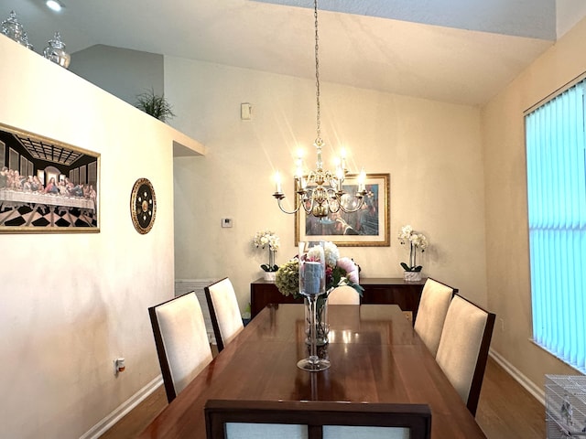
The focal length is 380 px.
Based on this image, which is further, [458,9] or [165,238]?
[165,238]

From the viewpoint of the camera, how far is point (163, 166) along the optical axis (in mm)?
3520

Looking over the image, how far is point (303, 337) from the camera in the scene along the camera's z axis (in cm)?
204

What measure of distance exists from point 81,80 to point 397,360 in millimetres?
2497

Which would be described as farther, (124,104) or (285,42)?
(285,42)

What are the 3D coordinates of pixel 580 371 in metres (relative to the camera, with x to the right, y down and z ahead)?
(1.76, 0.93, 2.34)

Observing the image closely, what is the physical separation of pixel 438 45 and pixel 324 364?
259cm

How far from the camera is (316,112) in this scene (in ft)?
14.4

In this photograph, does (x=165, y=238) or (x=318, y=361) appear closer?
(x=318, y=361)

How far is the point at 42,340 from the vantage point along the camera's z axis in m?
2.12

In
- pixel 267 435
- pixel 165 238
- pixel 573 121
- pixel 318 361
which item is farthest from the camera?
pixel 165 238

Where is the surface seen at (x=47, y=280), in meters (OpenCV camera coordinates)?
(-1.39, 0.34, 2.16)

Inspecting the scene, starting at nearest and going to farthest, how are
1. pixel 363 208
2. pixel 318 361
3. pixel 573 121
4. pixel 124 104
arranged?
pixel 318 361 < pixel 573 121 < pixel 124 104 < pixel 363 208

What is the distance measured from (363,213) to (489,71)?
1.78m

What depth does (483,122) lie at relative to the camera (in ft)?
13.3

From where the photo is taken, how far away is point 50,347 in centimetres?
217

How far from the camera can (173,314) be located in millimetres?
1747

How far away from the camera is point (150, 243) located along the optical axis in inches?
129

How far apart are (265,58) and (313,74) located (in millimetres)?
564

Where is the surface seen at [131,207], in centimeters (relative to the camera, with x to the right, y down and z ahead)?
(-126, -10, 298)

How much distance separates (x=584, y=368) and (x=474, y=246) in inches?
74.9

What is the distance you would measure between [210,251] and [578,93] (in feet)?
11.9

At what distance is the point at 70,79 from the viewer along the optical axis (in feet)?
7.77
